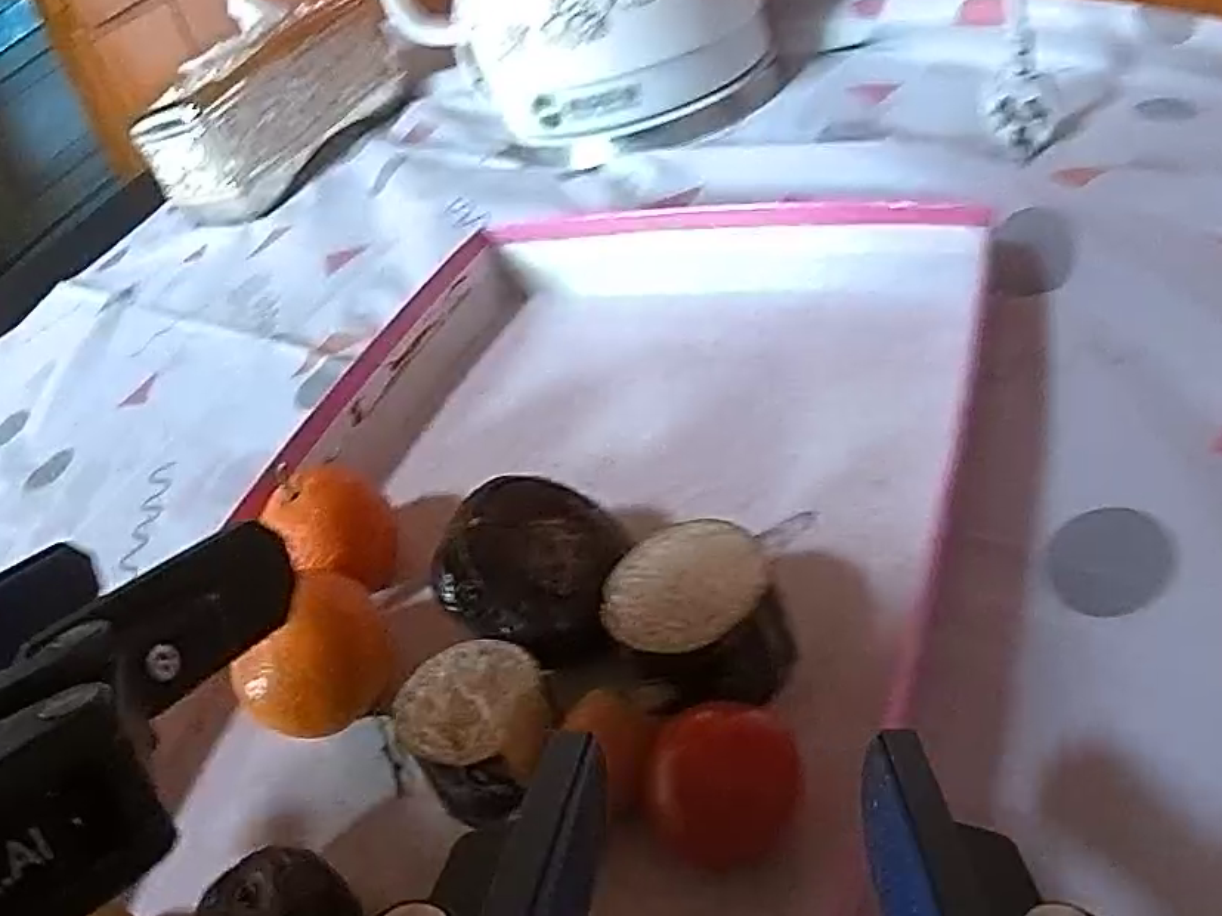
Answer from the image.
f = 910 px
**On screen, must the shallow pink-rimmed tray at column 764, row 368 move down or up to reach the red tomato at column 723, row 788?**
down

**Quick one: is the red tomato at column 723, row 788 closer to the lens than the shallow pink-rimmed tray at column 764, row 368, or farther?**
closer

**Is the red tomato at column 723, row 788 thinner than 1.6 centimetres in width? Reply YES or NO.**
NO

